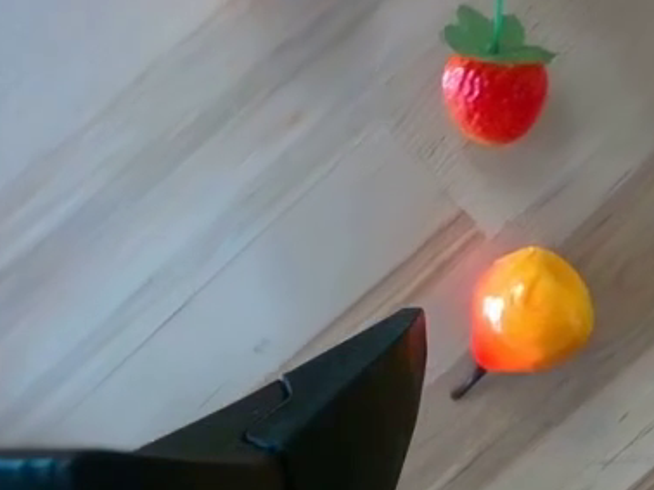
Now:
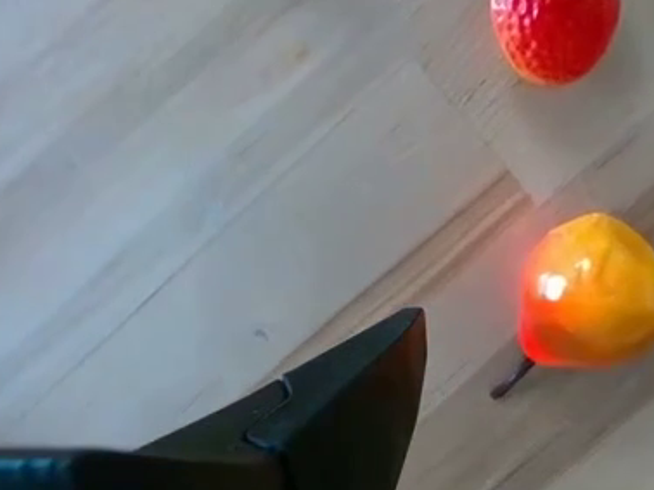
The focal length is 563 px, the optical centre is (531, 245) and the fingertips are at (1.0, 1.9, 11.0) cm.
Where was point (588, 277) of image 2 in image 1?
[519, 300]
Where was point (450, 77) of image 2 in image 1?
[416, 135]
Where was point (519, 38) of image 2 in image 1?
[465, 112]
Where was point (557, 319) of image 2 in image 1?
[498, 334]
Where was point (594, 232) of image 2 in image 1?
[527, 263]
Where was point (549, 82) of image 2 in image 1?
[492, 142]
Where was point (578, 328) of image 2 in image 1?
[514, 341]
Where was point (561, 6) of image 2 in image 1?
[497, 87]
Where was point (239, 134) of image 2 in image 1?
[246, 182]
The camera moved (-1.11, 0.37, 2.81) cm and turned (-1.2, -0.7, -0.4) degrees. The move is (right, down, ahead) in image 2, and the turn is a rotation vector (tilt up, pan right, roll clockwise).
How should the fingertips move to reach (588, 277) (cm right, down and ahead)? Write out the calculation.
In image 1: (519, 300)
Lens distortion: small
Corrected for the turn = (519, 300) rotated by (1.2, 0.7, 0.4) degrees = (526, 288)
Parallax in x = 526 − 588 = -62 px
Pixels from centre = 526 − 531 = -5 px
Depth = (focal length × move right − pixels from centre × move ahead) / parallax = (563 × (-1.11) − (-5) × 2.81) / (-62) = (-624.93 − (-14.05)) / (-62) = -610.88 / (-62) = 9.9 cm
Right of the camera = (x − centre x) × depth / focal length = (588 − 531) × 9.9 / 563 = 1.0 cm
Down from the camera = (y − centre y) × depth / focal length = (277 − 245) × 9.9 / 563 = 0.6 cm
Offset = (right, down, depth) − fingertips = (1.0, 0.6, 9.9) − (1.0, 1.9, 11.0) = (0.0, -1.3, -1.1) cm
Between the fingers? maybe
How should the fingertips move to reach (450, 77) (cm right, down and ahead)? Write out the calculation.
In image 1: (416, 135)
Lens distortion: small
Corrected for the turn = (416, 135) rotated by (1.2, 0.7, 0.4) degrees = (423, 122)
Parallax in y = 122 − 77 = 45 px
Pixels from centre = 122 − 245 = -123 px
Depth = (focal length × move down − pixels from centre × move ahead) / parallax = (563 × 0.37 − (-123) × 2.81) / 45 = (208.31 − (-345.63)) / 45 = 553.94 / 45 = 12.3 cm
Right of the camera = (x − centre x) × depth / focal length = (450 − 531) × 12.3 / 563 = -1.8 cm
Down from the camera = (y − centre y) × depth / focal length = (77 − 245) × 12.3 / 563 = -3.7 cm
Offset = (right, down, depth) − fingertips = (-1.8, -3.7, 12.3) − (1.0, 1.9, 11.0) = (-2.8, -5.6, 1.3) cm
Between the fingers? no
